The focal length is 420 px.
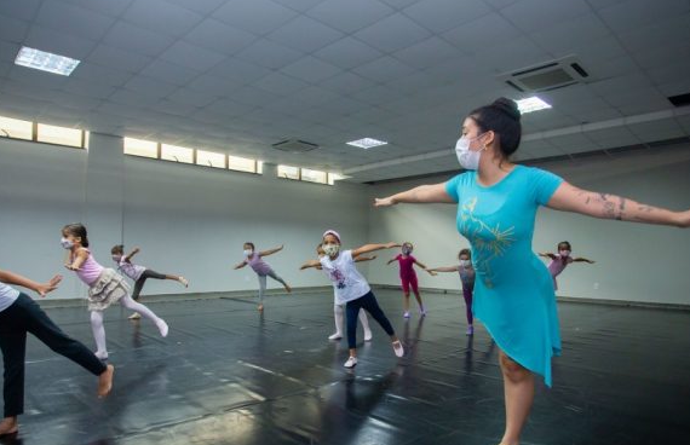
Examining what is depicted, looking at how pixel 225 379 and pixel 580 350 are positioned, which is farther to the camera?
pixel 580 350

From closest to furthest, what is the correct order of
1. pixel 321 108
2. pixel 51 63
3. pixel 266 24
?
pixel 266 24 → pixel 51 63 → pixel 321 108

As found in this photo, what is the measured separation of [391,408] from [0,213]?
952 cm

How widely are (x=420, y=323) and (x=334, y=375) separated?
3838mm

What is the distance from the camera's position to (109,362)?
4.30 m

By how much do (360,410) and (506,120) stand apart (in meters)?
2.27

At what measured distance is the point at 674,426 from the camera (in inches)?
119

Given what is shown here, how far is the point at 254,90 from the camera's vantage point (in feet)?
23.0

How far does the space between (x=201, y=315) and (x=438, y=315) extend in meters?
4.83

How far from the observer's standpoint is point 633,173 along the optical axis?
11.3 meters

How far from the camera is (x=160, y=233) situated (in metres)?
11.0

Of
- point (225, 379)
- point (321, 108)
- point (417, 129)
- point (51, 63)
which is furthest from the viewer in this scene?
point (417, 129)

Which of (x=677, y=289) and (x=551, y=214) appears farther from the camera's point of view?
(x=551, y=214)

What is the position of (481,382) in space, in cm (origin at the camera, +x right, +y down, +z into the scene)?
(126, 151, 393)

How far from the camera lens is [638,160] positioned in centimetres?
1117

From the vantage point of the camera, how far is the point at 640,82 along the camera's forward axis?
702 cm

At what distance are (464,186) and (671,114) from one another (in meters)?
8.45

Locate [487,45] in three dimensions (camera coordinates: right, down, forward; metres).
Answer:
(1.77, -2.22, 5.59)

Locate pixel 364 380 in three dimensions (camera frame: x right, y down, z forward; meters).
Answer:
(0.18, 1.51, 3.94)

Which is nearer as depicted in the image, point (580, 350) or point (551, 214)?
point (580, 350)

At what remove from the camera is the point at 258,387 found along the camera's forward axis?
142 inches

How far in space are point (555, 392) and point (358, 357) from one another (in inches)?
79.6

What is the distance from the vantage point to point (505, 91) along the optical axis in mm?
7124
